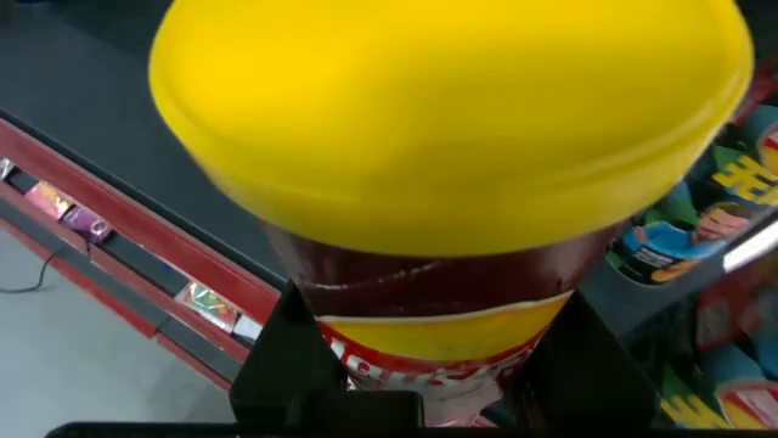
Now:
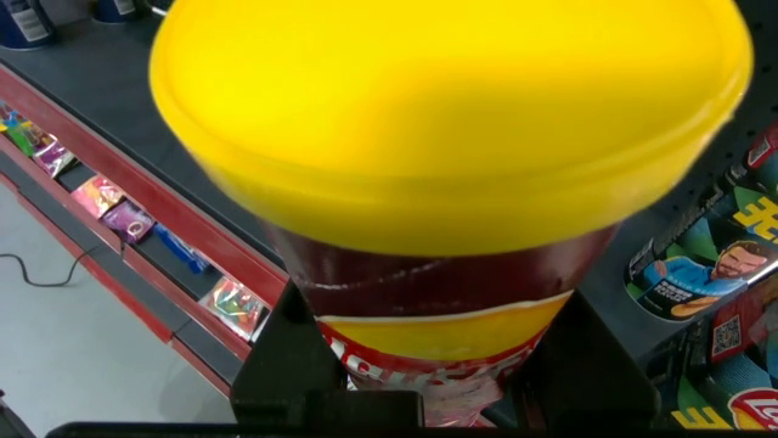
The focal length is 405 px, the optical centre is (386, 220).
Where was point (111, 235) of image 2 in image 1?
[74, 236]
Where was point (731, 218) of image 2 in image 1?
[711, 179]
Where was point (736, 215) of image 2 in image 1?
[715, 176]
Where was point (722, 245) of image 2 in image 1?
[702, 208]
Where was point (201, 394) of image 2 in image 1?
[192, 385]
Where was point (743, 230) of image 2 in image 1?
[723, 191]
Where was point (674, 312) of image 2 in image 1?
[653, 277]
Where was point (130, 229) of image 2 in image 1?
[94, 228]
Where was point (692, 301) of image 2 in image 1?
[672, 265]
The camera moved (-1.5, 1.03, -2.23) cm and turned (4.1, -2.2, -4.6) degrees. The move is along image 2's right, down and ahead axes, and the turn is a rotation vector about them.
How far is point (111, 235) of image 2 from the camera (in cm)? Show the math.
Same point in image 1: (74, 236)
Lens distortion: small
With the camera's turn undone = (74, 236) rotated by (-4.1, 2.2, 4.6) degrees = (96, 240)
Shift in x = 96 - 111 = -15 px
Pixels from centre = 96 - 386 = -290 px
Depth = (focal length × move right - pixels from centre × move ahead) / shift = (405 × (-1.5) - (-290) × (-2.23)) / (-15) = (-607.5 - 646.7) / (-15) = -1254.2 / (-15) = 83.6 cm
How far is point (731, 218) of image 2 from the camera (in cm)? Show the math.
Same point in image 1: (711, 179)
Lens distortion: small
With the camera's turn undone = (711, 179) rotated by (-4.1, 2.2, 4.6) degrees = (738, 235)
Shift in y = 235 - 218 = 17 px
Pixels from centre = 235 - 220 = 15 px
Depth = (focal length × move down - pixels from centre × move ahead) / shift = (405 × 1.03 - 15 × (-2.23)) / 17 = (417.15 - (-33.45)) / 17 = 450.6 / 17 = 26.5 cm
